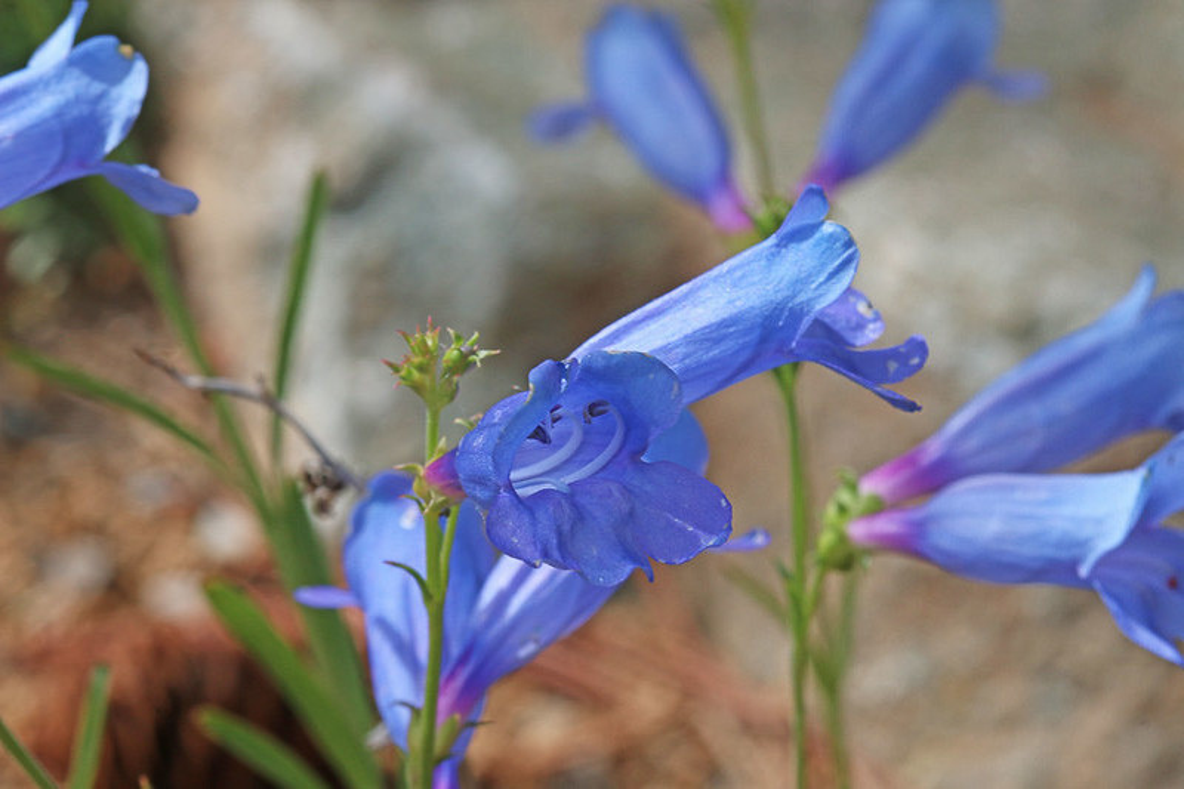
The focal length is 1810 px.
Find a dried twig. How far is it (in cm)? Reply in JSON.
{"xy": [259, 398], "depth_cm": 16.3}
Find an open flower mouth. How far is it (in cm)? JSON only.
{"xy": [567, 447], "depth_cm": 11.9}
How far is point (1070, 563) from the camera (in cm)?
14.6
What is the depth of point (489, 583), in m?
0.146
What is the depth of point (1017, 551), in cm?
14.8
